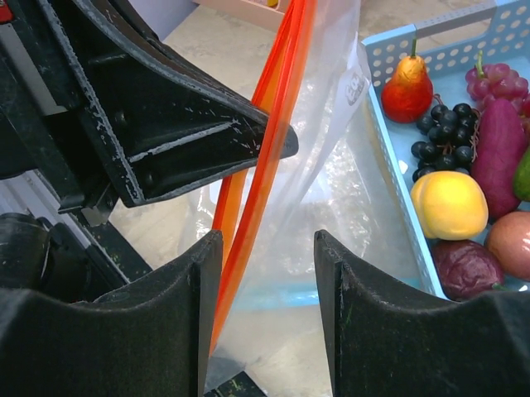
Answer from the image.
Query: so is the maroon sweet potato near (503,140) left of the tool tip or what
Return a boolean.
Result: false
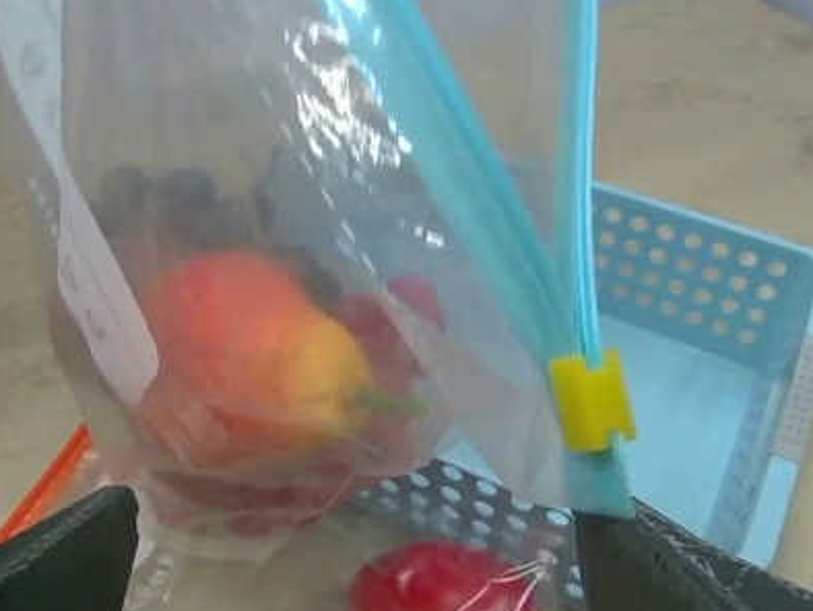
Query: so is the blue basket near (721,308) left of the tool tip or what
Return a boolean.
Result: false
